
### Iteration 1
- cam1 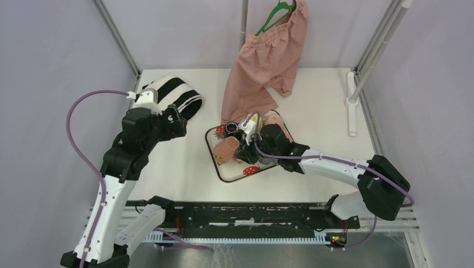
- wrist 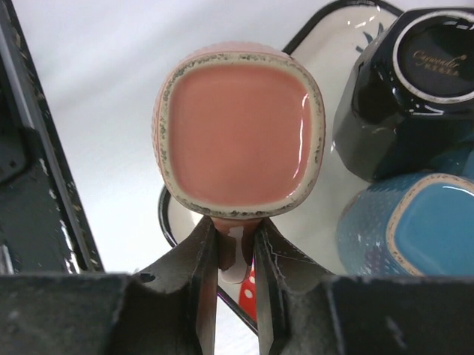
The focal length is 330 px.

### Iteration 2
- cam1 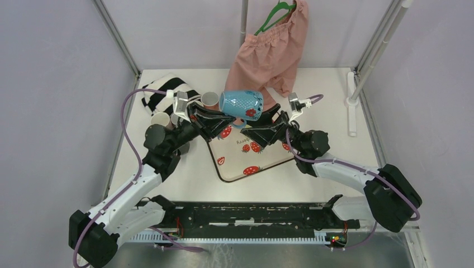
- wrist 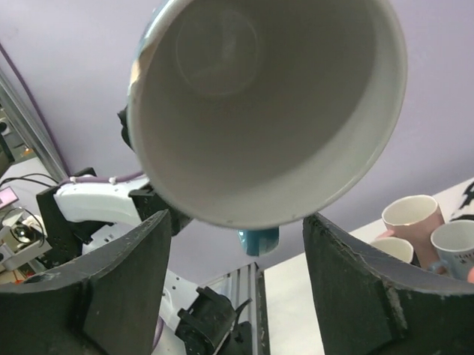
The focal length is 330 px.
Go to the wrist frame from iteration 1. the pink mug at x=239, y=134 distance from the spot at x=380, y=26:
240 millimetres
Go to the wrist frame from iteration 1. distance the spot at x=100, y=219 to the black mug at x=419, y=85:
268 millimetres
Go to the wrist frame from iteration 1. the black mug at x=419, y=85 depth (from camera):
147 millimetres
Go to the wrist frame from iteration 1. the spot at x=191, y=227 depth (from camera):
271 millimetres
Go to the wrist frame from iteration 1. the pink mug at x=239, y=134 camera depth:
97 millimetres
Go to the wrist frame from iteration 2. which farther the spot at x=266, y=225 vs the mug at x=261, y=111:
The mug at x=261, y=111
